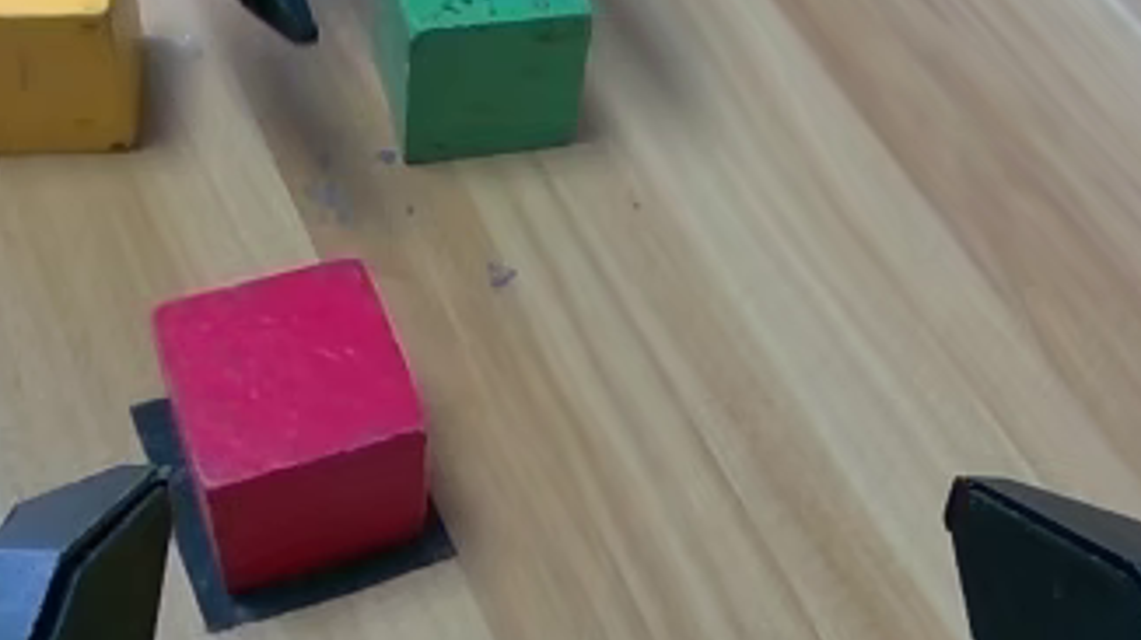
relative to the red block at pixel (x=299, y=403), is the green block at pixel (x=484, y=1) left or right in the picture? Format: JSON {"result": "right"}
Toward which side of the frame must the green block at pixel (x=484, y=1) be moved to get to the yellow block at pixel (x=26, y=1)? Say left or right. Format: JSON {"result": "left"}
Is the red block at pixel (x=299, y=403) too broad to fit between fingers with a 93 mm opening? Format: JSON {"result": false}
